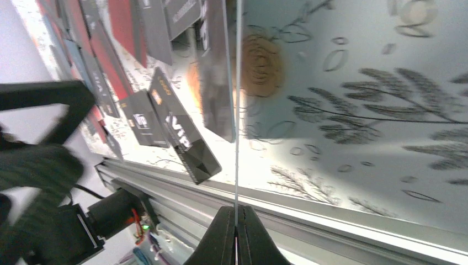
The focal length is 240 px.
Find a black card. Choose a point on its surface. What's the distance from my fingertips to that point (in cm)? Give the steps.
Where the fingertips would meet: at (239, 218), depth ≈ 9.5 cm
Black card: at (186, 140), depth ≈ 17.8 cm
Forward = object depth − fingertip depth = 17.8 − 9.5 = 8.3 cm
Right of the fingertips ≈ -3.8 cm
Down from the fingertips ≈ -3.0 cm
Distance = √(forward² + right² + down²) = √(8.3² + (-3.8)² + (-3.0)²) = 9.6 cm
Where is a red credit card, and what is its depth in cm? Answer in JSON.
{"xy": [124, 14], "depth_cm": 16.7}
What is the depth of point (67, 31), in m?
0.293
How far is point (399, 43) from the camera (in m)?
0.062
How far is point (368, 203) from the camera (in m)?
0.089
